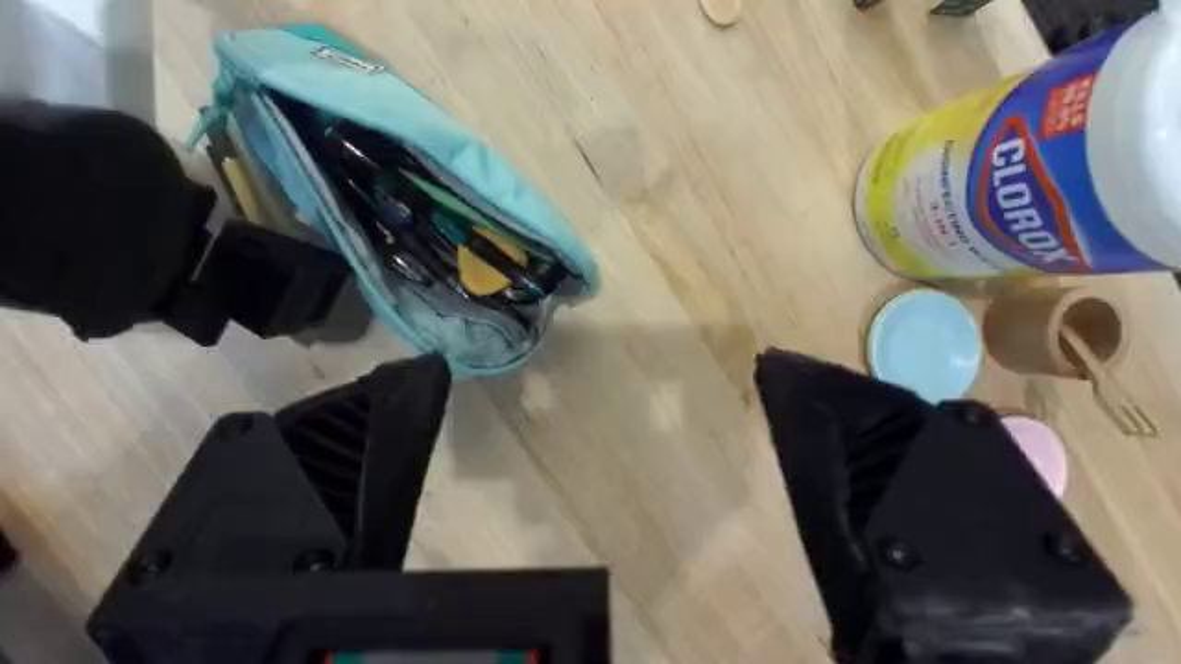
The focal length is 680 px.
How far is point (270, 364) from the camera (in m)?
0.41
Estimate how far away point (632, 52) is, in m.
0.43
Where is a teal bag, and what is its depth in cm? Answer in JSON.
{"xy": [386, 203], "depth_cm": 38.1}
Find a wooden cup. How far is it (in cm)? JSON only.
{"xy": [1052, 332], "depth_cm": 41.2}
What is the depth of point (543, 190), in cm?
42.6
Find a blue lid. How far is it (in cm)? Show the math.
Location: (923, 342)
Endpoints: (874, 318), (980, 366)
Apparent size = sqrt((980 - 874)^2 + (366 - 318)^2) = 116 px
Actual size ≈ 7.9 cm
Distance from the camera = focal length * actual size / apparent size = 680 * 7.9 / 116 = 46.3 cm
